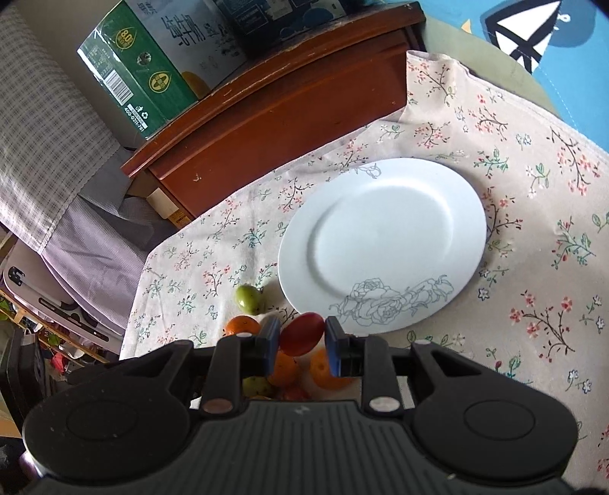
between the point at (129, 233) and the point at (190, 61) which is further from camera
point at (129, 233)
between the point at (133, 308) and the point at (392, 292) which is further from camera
point at (133, 308)
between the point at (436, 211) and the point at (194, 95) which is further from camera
point at (194, 95)
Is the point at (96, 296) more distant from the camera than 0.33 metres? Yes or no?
Yes.
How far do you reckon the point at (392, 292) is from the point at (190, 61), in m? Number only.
0.389
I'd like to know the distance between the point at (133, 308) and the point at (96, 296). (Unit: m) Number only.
0.305
